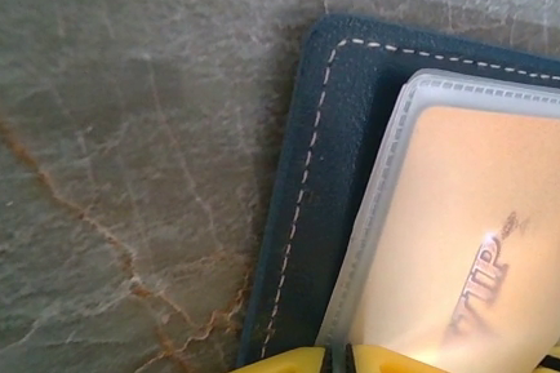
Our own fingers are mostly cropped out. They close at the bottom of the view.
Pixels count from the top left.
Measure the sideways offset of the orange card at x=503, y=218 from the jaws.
About 3.0 centimetres to the right.
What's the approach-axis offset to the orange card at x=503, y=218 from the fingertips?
1.1 centimetres.
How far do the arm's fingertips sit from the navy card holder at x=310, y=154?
The fingertips are 4.3 centimetres from the navy card holder at x=310, y=154.
